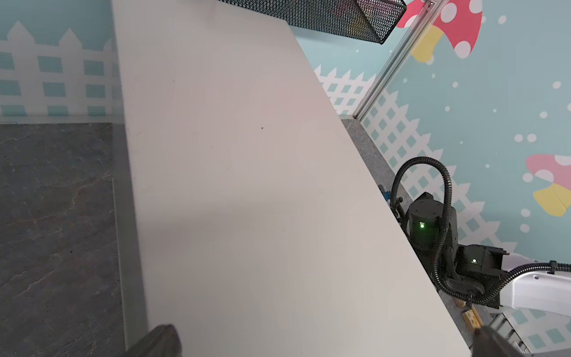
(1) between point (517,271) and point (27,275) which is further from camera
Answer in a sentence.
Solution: Point (27,275) is deeper.
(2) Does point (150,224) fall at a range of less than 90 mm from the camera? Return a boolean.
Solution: false
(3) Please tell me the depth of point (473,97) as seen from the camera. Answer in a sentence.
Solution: I'd say 743 mm.
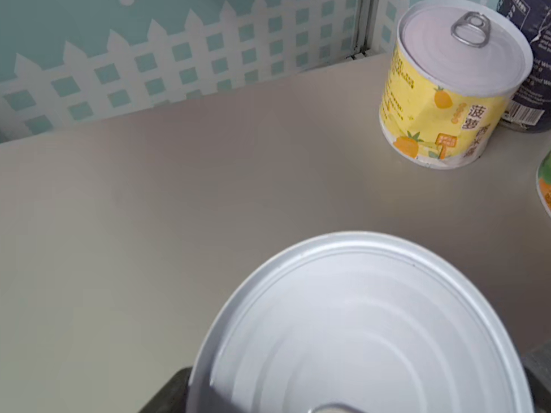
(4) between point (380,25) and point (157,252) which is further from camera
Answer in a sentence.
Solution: Point (380,25) is deeper.
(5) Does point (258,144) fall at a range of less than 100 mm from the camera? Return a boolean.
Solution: false
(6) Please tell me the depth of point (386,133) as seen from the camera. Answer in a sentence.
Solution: I'd say 231 mm.
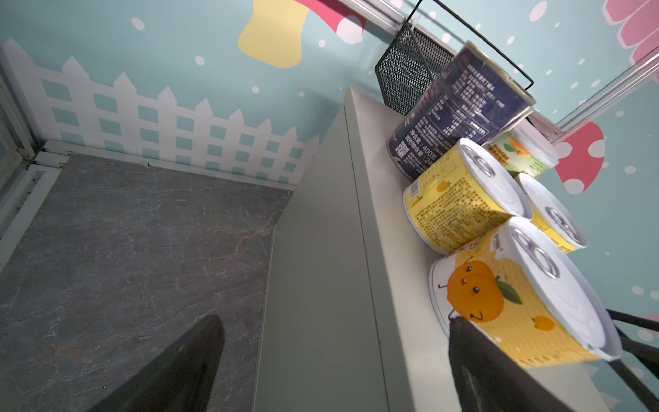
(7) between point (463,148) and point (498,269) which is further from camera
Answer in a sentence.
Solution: Point (463,148) is deeper.
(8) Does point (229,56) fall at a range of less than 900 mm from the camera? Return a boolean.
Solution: true
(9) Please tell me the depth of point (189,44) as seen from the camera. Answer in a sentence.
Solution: I'd say 372 mm.
